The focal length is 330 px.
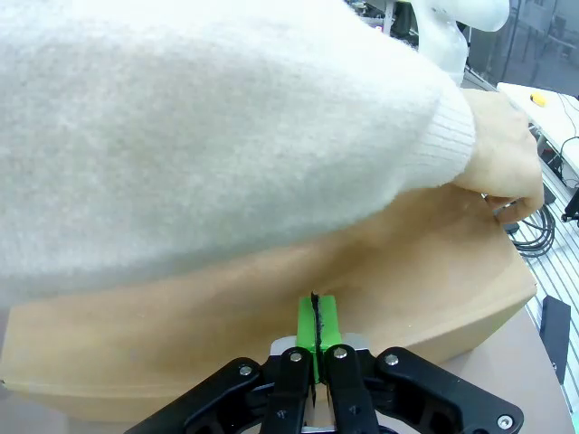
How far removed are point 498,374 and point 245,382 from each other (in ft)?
0.860

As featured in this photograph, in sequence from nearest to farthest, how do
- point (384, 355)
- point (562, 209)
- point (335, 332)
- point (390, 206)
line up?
1. point (384, 355)
2. point (335, 332)
3. point (390, 206)
4. point (562, 209)

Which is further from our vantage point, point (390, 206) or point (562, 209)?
point (562, 209)

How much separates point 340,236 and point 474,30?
393.2 cm

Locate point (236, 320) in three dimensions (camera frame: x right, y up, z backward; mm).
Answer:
(-26, -53, -167)

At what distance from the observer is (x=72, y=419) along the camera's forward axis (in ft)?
0.652

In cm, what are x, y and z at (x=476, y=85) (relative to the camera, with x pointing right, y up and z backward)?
(194.3, 137.6, -276.7)

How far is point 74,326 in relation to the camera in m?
0.158

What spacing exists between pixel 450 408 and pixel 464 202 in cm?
18.9

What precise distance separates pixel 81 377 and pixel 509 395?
327 millimetres

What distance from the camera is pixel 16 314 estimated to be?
0.519ft

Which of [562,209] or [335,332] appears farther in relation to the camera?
[562,209]

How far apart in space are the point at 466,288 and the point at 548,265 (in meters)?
0.486

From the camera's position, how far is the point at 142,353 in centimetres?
15.2

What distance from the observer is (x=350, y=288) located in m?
0.180

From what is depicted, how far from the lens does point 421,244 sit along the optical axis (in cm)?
20.0

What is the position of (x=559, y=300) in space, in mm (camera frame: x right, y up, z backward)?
(463, -137, -404)

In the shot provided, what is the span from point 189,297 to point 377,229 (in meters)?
0.125

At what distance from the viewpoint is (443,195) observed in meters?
0.228

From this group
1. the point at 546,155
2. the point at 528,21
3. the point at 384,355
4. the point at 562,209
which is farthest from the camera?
the point at 528,21

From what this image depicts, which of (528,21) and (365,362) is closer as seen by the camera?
(365,362)

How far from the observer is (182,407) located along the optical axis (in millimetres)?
77

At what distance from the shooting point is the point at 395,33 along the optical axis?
1.889 metres
